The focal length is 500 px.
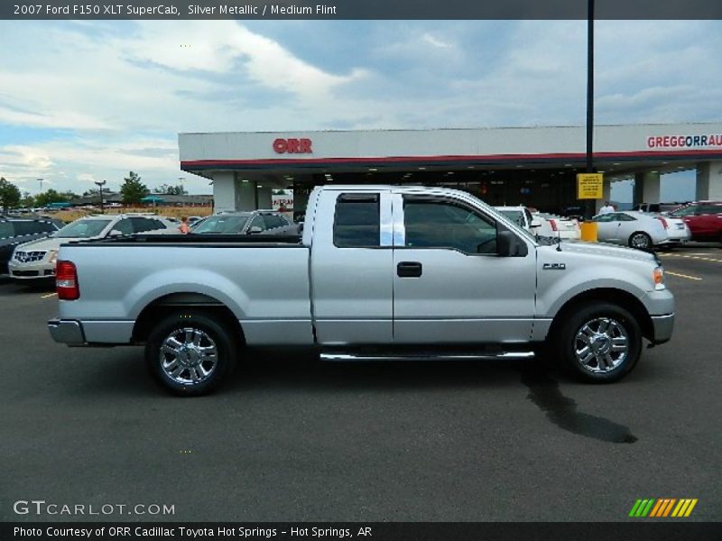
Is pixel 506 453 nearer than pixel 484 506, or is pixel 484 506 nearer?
pixel 484 506

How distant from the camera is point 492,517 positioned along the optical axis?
2.92 meters

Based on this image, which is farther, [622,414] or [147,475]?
[622,414]

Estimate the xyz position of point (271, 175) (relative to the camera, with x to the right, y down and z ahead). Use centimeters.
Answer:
(-615, -652, 3450)

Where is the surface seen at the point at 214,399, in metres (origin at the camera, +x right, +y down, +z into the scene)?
(-1.39, 1.23, 4.77)

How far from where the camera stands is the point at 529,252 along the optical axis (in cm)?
480

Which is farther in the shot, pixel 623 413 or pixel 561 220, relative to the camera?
pixel 561 220

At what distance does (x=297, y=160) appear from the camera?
29766mm

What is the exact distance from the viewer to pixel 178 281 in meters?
4.64

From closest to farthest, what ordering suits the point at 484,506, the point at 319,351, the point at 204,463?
the point at 484,506, the point at 204,463, the point at 319,351

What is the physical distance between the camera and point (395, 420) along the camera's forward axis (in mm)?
4242

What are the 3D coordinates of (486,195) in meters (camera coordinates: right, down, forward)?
(12.21, -7.31, 48.84)

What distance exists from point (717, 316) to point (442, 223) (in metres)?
5.68

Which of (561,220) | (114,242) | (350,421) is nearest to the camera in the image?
(350,421)

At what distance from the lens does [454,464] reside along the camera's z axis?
3.50 meters

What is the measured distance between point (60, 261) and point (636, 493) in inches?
194

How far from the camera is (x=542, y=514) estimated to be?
2.93 metres

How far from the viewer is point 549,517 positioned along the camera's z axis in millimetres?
2906

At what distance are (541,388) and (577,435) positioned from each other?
1.04 metres

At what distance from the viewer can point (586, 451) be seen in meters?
3.65

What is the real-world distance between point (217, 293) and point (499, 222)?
9.01 ft

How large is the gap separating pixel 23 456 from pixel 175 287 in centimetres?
172

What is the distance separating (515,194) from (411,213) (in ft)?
163
